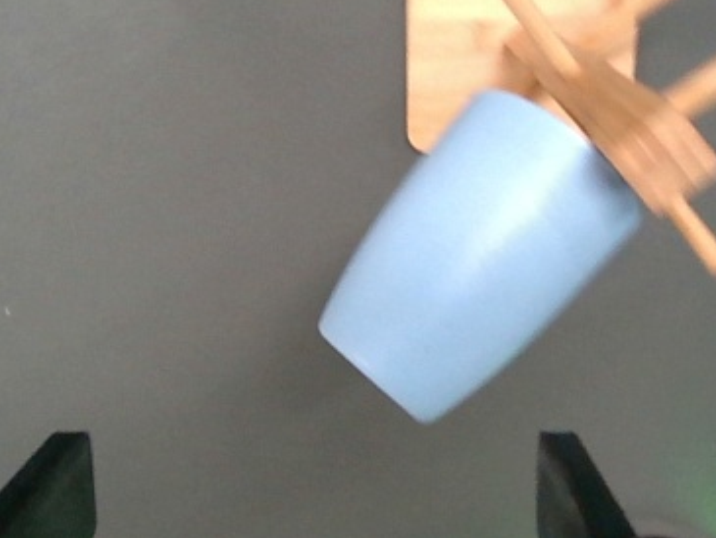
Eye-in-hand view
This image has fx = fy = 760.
### What's the camera depth reading for the cup located at (483, 248)?
About 25.7 cm.

### How far is the point at (534, 297) from where the picture was taken?
About 26.5 cm.

### Which is nearer in depth, the point at (497, 185) or the point at (369, 458)?
The point at (497, 185).

### Estimate depth: the point at (699, 295).
About 59.5 cm.

### At what distance from the camera does the point at (106, 108) appear?
About 57.9 cm.

### Give me the depth of the point at (361, 22).
About 54.0 cm.

### Can you tell how far the point at (148, 434) is from the camera?
About 68.5 cm.

